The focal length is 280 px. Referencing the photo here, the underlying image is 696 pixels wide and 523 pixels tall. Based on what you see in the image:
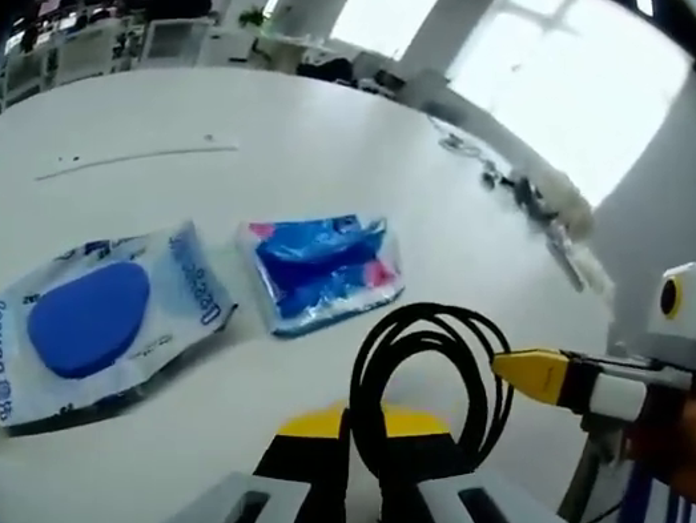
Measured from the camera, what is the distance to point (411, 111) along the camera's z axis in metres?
1.06

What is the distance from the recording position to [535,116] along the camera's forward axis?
5.248ft

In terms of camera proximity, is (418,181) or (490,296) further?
(418,181)

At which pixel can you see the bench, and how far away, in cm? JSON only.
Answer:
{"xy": [301, 133], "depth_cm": 44.3}

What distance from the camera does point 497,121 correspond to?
5.980ft

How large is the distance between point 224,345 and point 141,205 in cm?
16.8

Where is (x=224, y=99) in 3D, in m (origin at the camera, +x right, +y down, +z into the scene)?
(-0.245, -0.330, 0.459)

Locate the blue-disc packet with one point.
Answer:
(100,321)

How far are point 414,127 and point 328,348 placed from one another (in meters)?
0.83

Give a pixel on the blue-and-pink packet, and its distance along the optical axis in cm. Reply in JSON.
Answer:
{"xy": [324, 268], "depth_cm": 22.8}

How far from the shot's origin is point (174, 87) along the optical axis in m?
0.45

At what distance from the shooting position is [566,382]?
0.340 ft

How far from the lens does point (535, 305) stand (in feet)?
1.23

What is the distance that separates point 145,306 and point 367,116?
0.71m

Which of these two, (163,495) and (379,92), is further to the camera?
(379,92)

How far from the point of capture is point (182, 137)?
31.5cm

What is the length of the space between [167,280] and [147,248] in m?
0.04

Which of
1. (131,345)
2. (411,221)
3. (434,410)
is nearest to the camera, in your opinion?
(131,345)

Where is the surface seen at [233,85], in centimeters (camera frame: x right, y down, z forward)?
(-27.0, -42.3, 53.7)

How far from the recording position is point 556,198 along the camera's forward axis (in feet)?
3.36

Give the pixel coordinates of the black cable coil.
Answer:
(421, 373)
